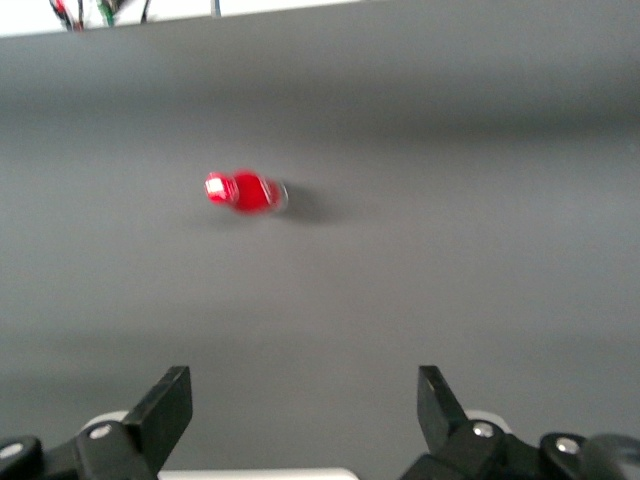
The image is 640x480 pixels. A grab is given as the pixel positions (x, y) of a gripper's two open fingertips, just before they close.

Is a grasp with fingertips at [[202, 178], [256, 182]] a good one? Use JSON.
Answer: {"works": true}

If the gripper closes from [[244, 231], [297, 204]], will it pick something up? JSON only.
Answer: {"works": false, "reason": "misses"}

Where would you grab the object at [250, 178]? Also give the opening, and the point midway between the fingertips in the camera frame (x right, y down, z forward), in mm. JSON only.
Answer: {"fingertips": [[224, 219], [240, 163]], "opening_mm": 64, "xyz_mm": [-102, -54, 426]}

